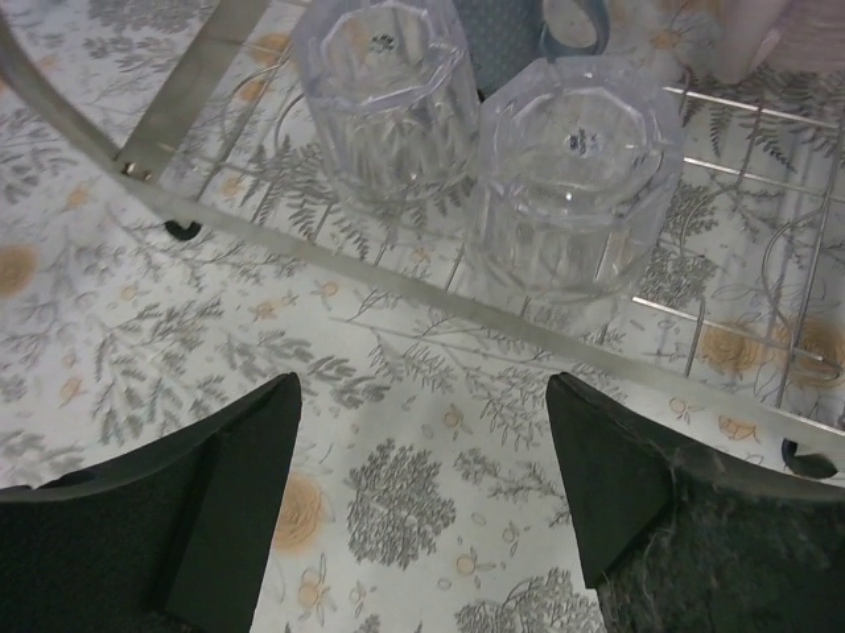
Robot, how far are your fingertips from the blue mug at (508, 33)? Give it in cm. Just the number.
=> 18
